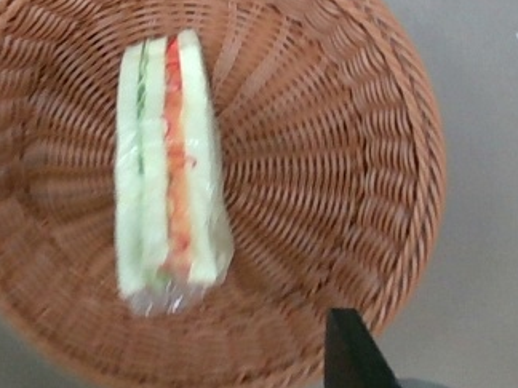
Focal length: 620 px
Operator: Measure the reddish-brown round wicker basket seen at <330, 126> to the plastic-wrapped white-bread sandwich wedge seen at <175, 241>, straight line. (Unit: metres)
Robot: 0.140 m.
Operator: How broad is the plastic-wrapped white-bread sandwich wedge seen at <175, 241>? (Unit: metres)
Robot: 0.054 m.
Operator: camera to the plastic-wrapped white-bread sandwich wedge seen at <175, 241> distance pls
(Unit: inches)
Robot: 11.5 in.
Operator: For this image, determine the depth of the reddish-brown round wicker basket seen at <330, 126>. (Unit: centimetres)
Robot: 38.2 cm.
